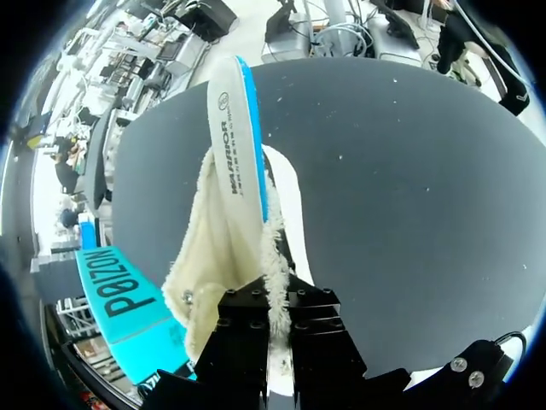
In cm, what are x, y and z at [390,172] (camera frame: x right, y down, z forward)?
(9.4, -3.2, 12.9)

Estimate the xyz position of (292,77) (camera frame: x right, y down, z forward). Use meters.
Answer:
(0.015, -0.147, 0.159)

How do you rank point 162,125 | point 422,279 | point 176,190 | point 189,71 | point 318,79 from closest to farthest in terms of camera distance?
point 422,279, point 318,79, point 176,190, point 162,125, point 189,71

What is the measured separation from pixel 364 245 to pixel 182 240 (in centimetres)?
22.3

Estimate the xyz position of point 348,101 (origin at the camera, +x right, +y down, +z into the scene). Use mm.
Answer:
(66, -103, 138)

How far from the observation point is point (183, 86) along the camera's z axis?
3.936ft

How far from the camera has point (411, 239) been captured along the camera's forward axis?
12.2 centimetres

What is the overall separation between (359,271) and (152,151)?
0.368 m

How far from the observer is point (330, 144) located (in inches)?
5.80

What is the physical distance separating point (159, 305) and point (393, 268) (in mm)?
338

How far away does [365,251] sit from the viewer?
0.138m

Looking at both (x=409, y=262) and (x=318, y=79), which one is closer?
(x=409, y=262)

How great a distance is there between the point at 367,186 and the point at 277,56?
89.7cm

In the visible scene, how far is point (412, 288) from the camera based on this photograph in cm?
12.0

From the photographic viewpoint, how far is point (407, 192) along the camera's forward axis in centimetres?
12.3

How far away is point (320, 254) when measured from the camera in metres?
0.153

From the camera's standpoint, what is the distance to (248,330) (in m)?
0.062

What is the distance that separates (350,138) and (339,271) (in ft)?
0.383

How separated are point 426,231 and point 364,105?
0.415 ft

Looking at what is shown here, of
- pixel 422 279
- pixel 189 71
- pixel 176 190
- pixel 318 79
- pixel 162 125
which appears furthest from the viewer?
pixel 189 71

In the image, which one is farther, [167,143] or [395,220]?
[167,143]

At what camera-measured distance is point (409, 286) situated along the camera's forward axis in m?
0.121

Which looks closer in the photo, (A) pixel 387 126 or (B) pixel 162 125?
(A) pixel 387 126
